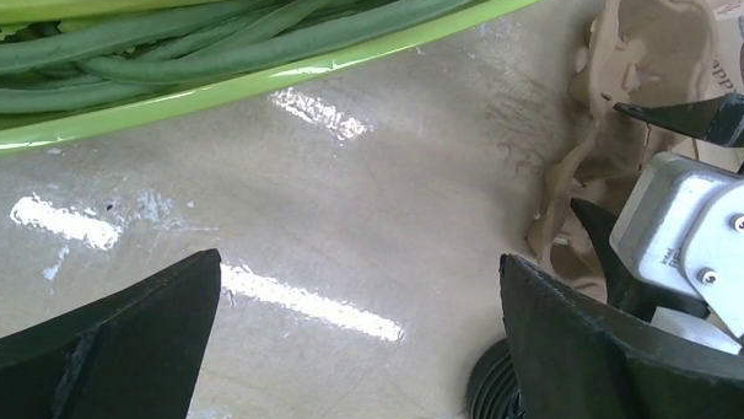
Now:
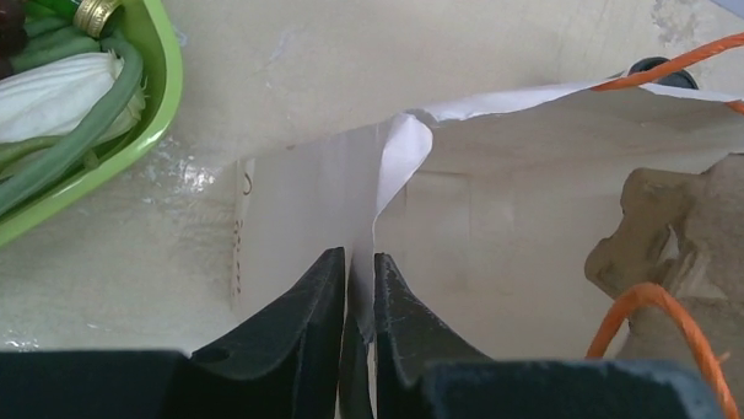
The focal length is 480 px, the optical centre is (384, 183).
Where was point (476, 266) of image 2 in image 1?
hidden
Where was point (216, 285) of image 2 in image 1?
[506, 164]
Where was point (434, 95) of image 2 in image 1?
hidden
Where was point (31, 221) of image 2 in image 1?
[465, 23]
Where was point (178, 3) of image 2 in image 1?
out of view
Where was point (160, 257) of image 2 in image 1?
[468, 118]
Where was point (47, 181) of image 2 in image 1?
out of view
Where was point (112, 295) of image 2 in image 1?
[420, 143]
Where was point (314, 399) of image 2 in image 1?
on the gripper
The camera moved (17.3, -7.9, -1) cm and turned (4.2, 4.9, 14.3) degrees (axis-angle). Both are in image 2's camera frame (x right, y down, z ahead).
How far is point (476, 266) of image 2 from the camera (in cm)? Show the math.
In image 1: hidden, so can't triangulate
Estimated depth ≈ 40.4 cm
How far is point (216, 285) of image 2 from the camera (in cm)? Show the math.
In image 1: (506, 164)
Lens distortion: small
Corrected for the turn = (506, 164) rotated by (-4.2, -4.9, -14.3) degrees = (459, 175)
Parallax in x = 459 − 216 = 243 px
Pixels from centre = 459 − 384 = 75 px
Depth = (focal length × move right − pixels from centre × move ahead) / parallax = (480 × 17.3 − 75 × (-1)) / 243 = (8304 − (-75)) / 243 = 8379 / 243 = 34.5 cm
